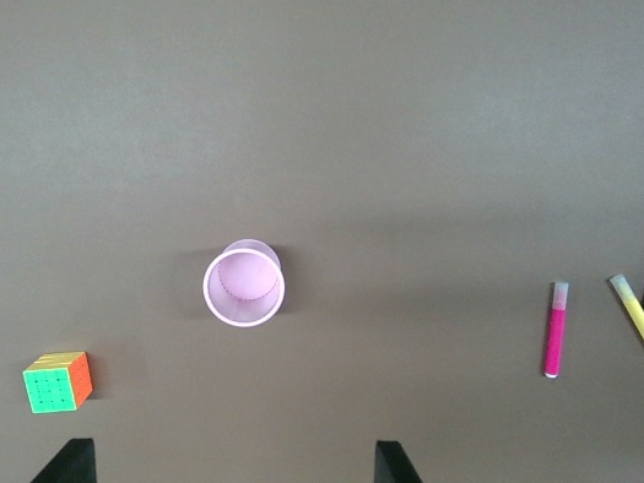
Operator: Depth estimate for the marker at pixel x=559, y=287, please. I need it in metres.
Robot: The marker at pixel x=559, y=287 sits about 0.622 metres away.
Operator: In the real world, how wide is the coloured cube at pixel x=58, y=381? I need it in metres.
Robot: It's about 0.078 metres across.
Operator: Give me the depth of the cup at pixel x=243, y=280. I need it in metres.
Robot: Somewhere near 0.623 metres.
